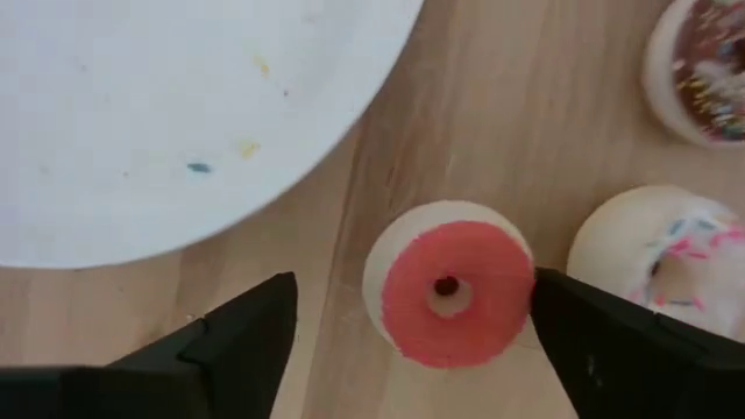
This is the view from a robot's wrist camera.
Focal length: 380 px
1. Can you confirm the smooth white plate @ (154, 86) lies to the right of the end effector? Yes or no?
No
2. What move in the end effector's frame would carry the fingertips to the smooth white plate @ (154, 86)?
2.8 inches left; 2.1 inches up; 0.5 inches forward
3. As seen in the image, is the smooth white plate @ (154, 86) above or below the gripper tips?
Above
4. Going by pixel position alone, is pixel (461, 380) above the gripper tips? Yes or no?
No
